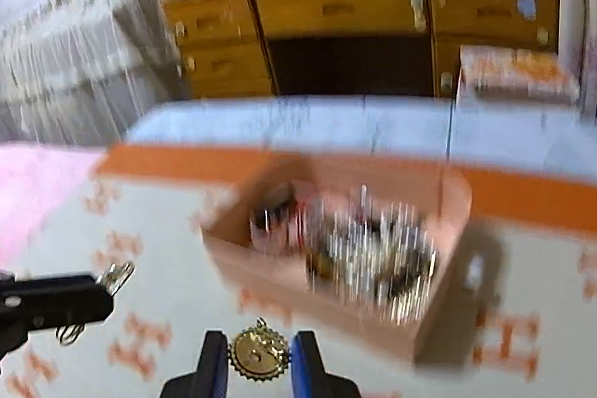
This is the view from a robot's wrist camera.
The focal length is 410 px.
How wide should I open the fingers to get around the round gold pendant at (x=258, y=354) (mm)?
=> About 18 mm
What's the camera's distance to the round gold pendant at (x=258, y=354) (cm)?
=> About 12.3 cm
